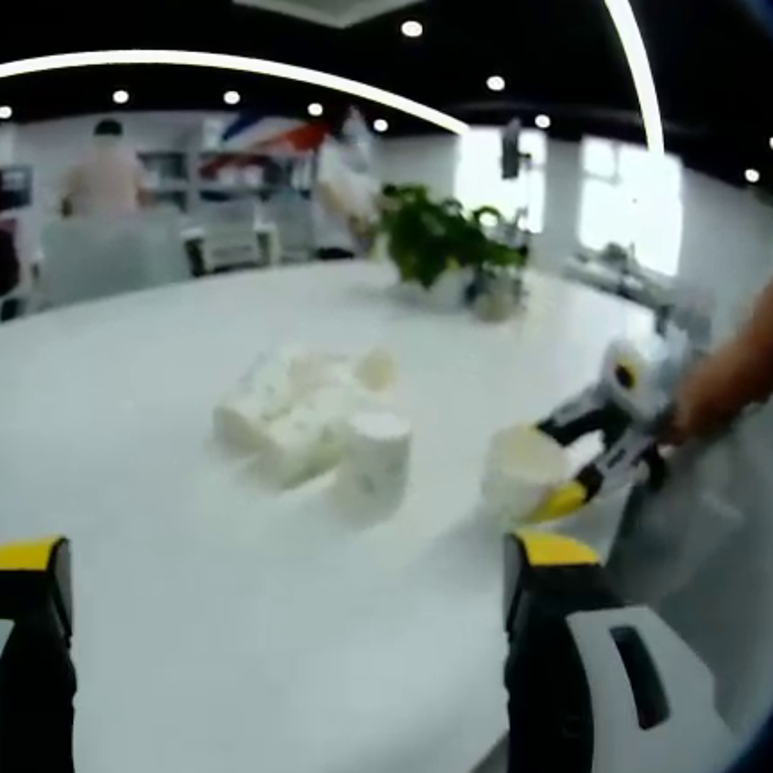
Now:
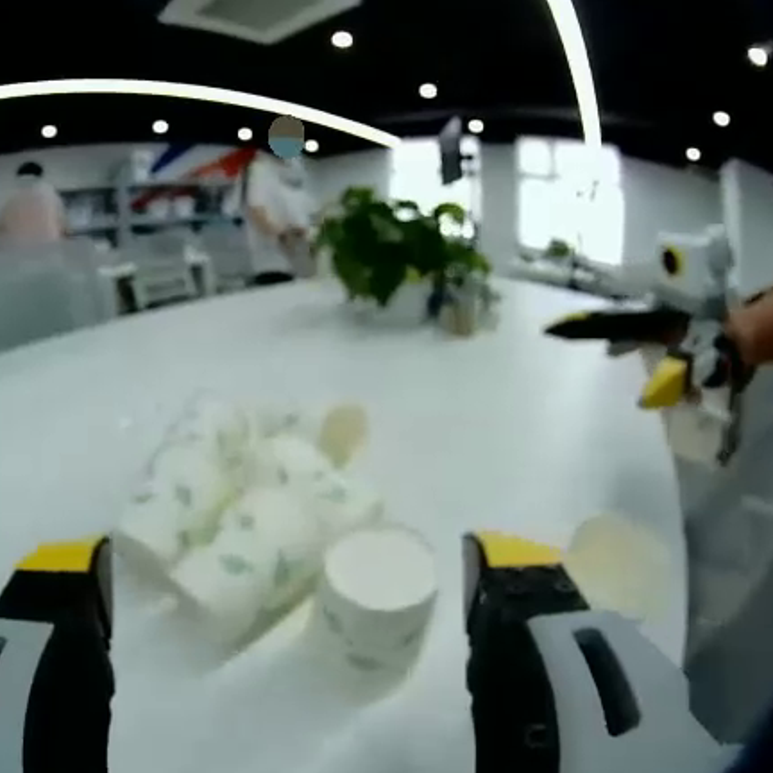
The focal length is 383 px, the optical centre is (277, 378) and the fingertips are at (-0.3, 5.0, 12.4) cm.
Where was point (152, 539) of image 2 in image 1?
[248, 415]
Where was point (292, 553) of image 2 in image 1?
[333, 426]
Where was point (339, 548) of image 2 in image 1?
[360, 414]
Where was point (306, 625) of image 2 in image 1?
[334, 481]
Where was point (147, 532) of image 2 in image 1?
[245, 411]
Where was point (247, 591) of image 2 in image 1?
[305, 442]
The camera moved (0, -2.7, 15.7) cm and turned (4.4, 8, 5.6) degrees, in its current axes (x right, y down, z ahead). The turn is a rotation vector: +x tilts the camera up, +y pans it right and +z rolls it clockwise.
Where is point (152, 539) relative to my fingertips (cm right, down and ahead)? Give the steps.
In image 1: (248, 415)
Lens distortion: too large to triangulate
Estimated depth ~ 20.6 cm
Right of the camera ~ -7.4 cm
Down from the camera ~ 9.6 cm
From the fingertips = (right, down, depth) - fingertips = (-7.4, 9.6, 20.6) - (-0.3, 5.0, 12.4) = (-7.1, 4.6, 8.2) cm
Between the fingers? no
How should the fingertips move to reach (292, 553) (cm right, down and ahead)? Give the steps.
In image 1: (333, 426)
Lens distortion: too large to triangulate
Estimated depth ~ 19.4 cm
Right of the camera ~ 0.8 cm
Down from the camera ~ 9.6 cm
From the fingertips = (right, down, depth) - fingertips = (0.8, 9.6, 19.4) - (-0.3, 5.0, 12.4) = (1.1, 4.6, 7.0) cm
Between the fingers? no
